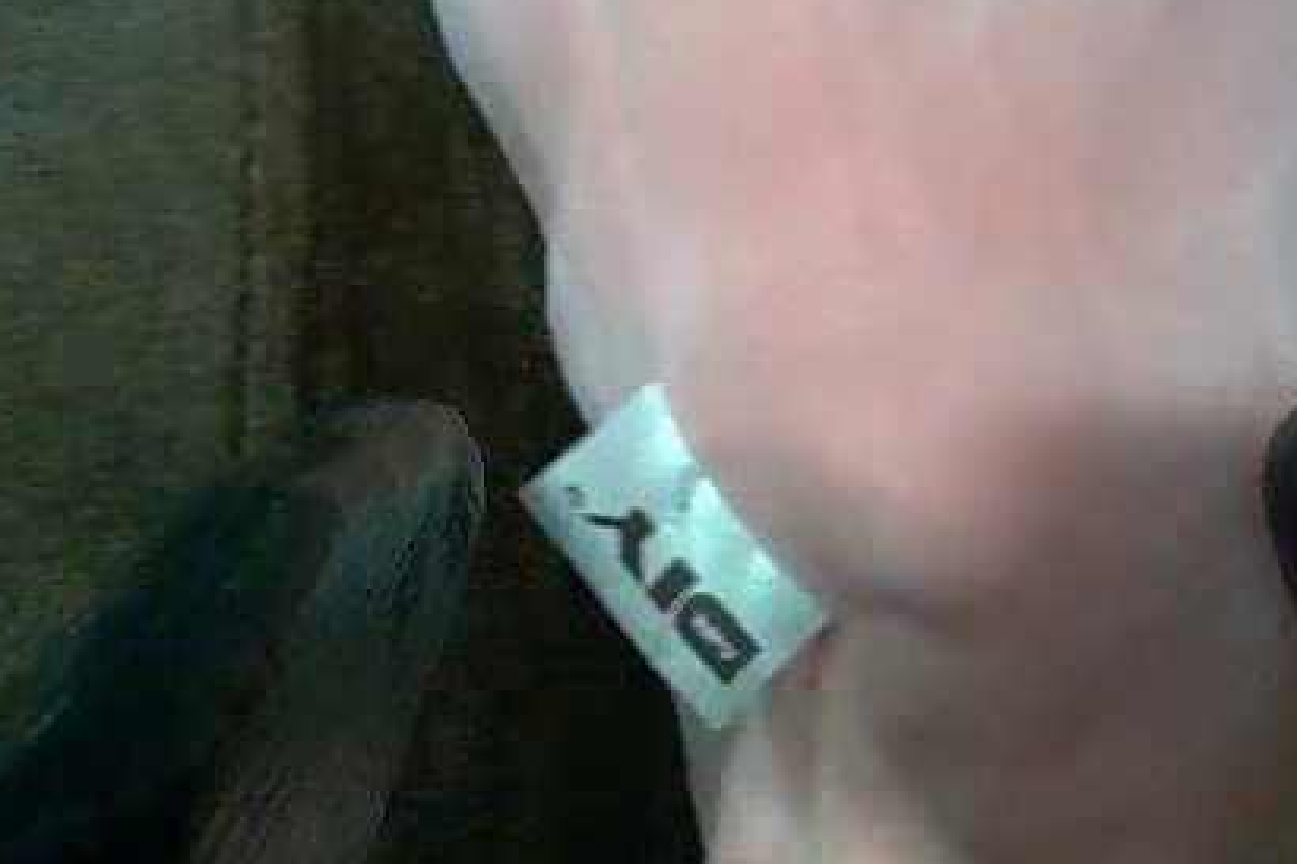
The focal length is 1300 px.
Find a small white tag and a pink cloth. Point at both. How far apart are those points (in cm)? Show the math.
Small white tag: at (627, 501), depth: about 11.0 cm
Pink cloth: at (1042, 26), depth: about 11.8 cm
Offset in the image plane: about 5.6 cm
Depth offset = 11.8 - 11.0 = 0.8 cm
Total distance = sqrt(offset in the image plane^2 + depth offset^2) = sqrt(5.6^2 + 0.8^2) = 5.7 cm
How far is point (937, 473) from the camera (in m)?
0.104
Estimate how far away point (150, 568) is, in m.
0.071
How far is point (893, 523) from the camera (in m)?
0.104
